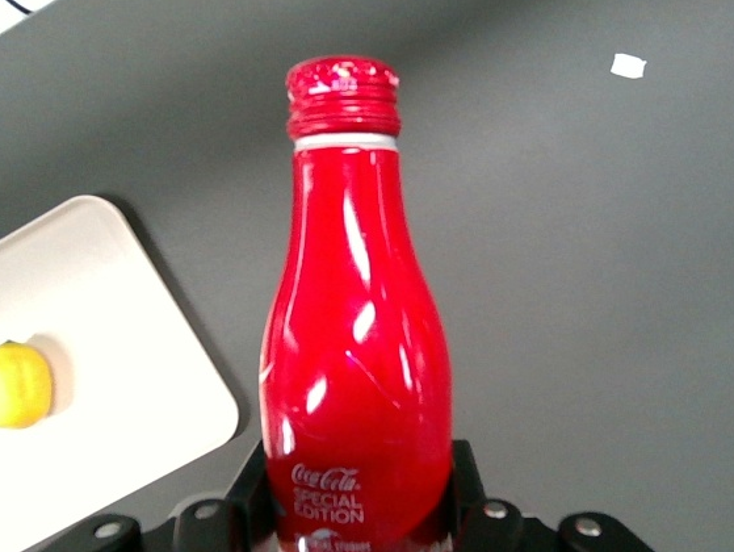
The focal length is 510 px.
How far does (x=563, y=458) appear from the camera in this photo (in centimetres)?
48.8

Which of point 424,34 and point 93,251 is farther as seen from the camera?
point 93,251

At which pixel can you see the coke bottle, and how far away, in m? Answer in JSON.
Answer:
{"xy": [355, 371], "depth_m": 0.114}

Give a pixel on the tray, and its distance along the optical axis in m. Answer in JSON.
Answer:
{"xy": [135, 330], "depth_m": 0.492}

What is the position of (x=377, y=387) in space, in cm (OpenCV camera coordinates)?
(0.2, 2.5, 11.4)

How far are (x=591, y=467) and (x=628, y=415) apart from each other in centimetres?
6.3

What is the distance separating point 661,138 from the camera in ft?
1.49

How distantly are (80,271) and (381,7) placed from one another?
14.57 inches

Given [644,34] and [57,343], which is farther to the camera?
[57,343]

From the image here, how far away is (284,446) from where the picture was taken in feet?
0.40

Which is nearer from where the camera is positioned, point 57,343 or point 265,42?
point 265,42

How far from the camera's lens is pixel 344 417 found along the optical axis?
114 millimetres

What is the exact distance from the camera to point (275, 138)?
470mm

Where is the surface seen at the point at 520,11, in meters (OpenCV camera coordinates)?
(0.138, -0.237, 0.451)

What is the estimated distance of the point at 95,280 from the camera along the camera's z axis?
489 millimetres

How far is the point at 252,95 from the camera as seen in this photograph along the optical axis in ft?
1.53

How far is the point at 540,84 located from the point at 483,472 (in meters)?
0.37

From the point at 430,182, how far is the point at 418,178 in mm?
11

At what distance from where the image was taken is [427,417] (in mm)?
120
